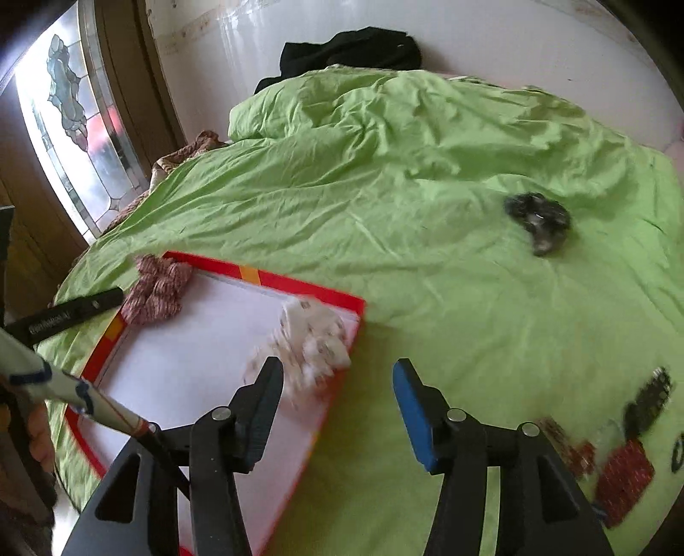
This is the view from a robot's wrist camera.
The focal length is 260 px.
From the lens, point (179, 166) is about 456 millimetres away.
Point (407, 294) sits 250 millimetres from the camera.
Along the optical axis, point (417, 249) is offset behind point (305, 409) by 95 millimetres.
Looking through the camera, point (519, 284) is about 237 millimetres away.
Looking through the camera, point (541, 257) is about 256 millimetres away.
